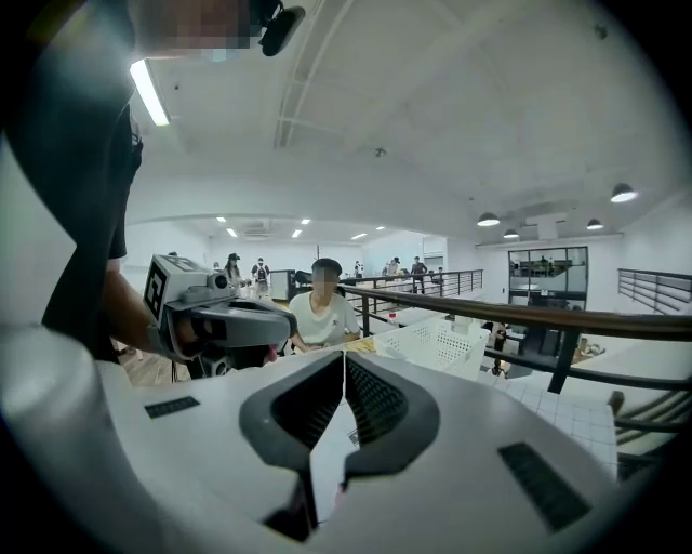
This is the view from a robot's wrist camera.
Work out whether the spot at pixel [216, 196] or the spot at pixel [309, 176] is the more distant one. the spot at pixel [309, 176]
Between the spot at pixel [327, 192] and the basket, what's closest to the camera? the basket
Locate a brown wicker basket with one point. This photo doesn't show any brown wicker basket.
